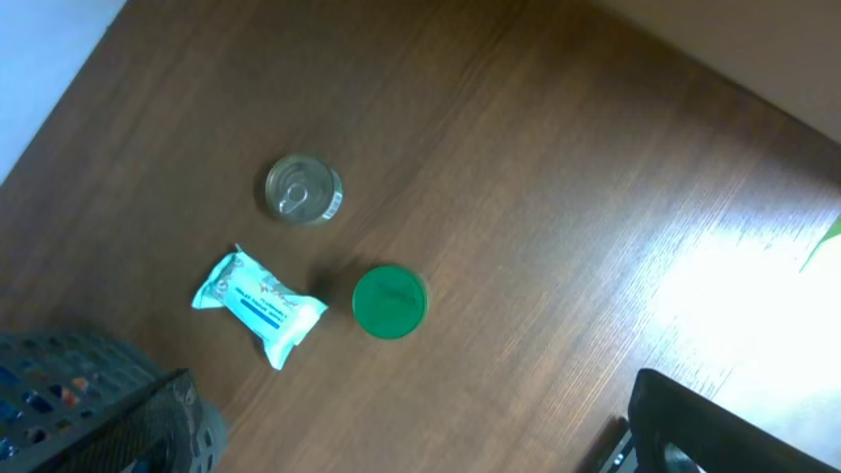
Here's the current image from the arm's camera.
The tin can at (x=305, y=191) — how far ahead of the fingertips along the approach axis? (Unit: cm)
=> About 35.4 centimeters.
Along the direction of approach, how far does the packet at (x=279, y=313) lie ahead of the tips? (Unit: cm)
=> About 29.1 centimeters.
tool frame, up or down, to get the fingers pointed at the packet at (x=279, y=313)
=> Down.
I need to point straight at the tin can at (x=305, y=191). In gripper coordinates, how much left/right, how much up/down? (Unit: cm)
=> Left: 11.9 centimeters, down: 7.2 centimeters.
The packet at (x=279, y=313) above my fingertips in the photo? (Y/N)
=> Y.
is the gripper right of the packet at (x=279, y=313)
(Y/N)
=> Y.
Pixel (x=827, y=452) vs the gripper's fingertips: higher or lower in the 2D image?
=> Lower.
